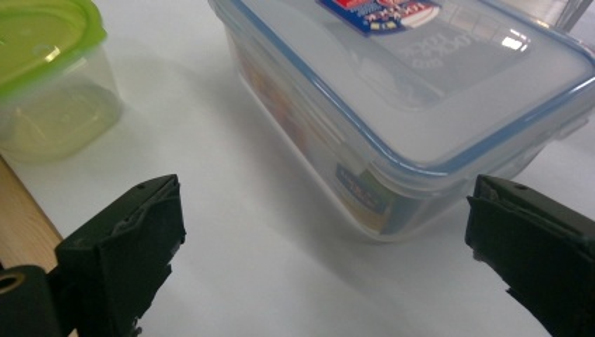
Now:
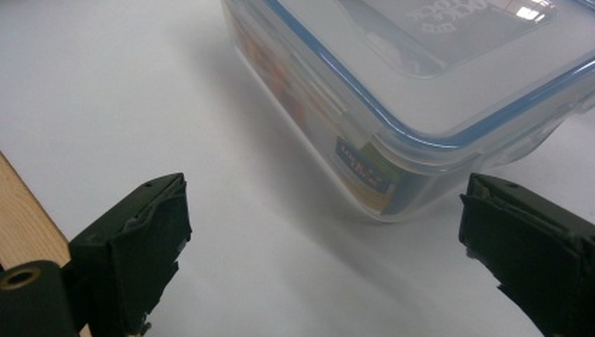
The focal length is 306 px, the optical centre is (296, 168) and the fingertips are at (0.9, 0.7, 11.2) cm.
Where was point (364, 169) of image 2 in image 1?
[362, 192]
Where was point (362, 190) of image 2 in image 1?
[361, 211]
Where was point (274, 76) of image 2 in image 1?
[277, 104]
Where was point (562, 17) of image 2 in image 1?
[539, 52]
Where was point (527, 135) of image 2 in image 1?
[509, 161]
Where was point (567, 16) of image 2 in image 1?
[544, 51]
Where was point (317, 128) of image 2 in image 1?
[318, 153]
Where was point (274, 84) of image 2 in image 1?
[276, 111]
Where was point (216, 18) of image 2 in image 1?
[220, 47]
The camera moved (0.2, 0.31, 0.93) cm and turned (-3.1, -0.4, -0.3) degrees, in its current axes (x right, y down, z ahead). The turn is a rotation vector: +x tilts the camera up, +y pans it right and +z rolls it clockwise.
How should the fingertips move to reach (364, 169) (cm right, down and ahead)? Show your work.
In image 1: (362, 192)
Lens distortion: small
Without the rotation = (362, 192) rotated by (3.1, 0.4, 0.3) degrees = (364, 176)
Shift in y = 176 - 169 = 7 px, too small to triangulate
Estimated depth ≈ 12.7 cm
Right of the camera = (x - centre x) · depth / focal length = (364 - 296) · 12.7 / 306 = 2.8 cm
Down from the camera = (y - centre y) · depth / focal length = (169 - 168) · 12.7 / 306 = 0.0 cm
Offset = (right, down, depth) - fingertips = (2.8, 0.0, 12.7) - (0.9, 0.7, 11.2) = (1.9, -0.7, 1.5) cm
Is that point where the fingertips would close? no
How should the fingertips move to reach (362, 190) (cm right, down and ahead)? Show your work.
In image 1: (361, 211)
Lens distortion: small
Without the rotation = (361, 211) rotated by (3.1, 0.4, 0.3) degrees = (363, 195)
Shift in y = 195 - 190 = 5 px, too small to triangulate
Estimated depth ≈ 14.0 cm
Right of the camera = (x - centre x) · depth / focal length = (362 - 296) · 14.0 / 306 = 3.0 cm
Down from the camera = (y - centre y) · depth / focal length = (190 - 168) · 14.0 / 306 = 1.0 cm
Offset = (right, down, depth) - fingertips = (3.0, 1.0, 14.0) - (0.9, 0.7, 11.2) = (2.1, 0.3, 2.8) cm
Is that point where the fingertips would close? no
